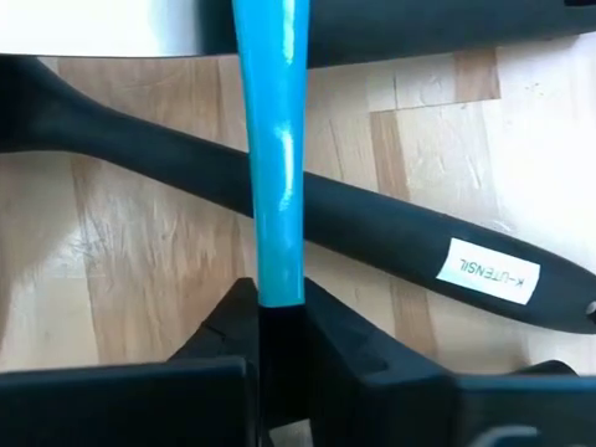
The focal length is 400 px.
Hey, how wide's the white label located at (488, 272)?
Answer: 1.2 centimetres
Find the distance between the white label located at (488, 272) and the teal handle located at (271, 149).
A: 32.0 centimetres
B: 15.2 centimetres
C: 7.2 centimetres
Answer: C
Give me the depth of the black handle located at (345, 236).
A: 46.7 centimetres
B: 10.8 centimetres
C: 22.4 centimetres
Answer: B
